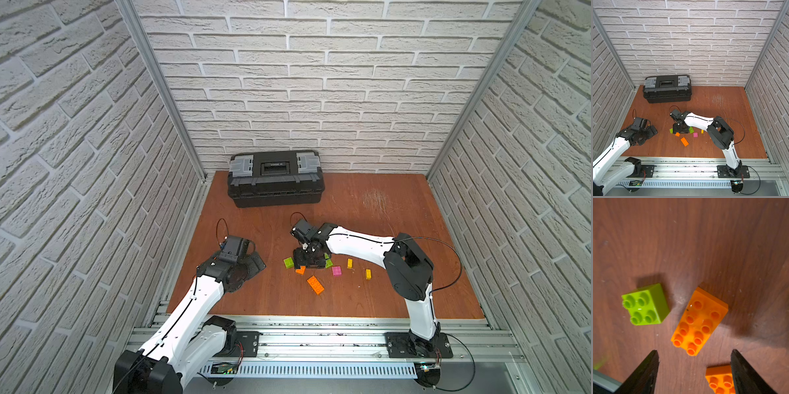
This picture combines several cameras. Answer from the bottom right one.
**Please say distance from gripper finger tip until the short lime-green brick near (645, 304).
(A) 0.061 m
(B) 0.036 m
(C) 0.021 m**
A

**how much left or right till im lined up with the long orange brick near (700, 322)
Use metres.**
Right: 0.003 m.

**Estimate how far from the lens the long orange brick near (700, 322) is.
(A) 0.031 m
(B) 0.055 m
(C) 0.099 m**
C

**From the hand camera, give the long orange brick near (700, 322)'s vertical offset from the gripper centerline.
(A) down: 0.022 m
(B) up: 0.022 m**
B

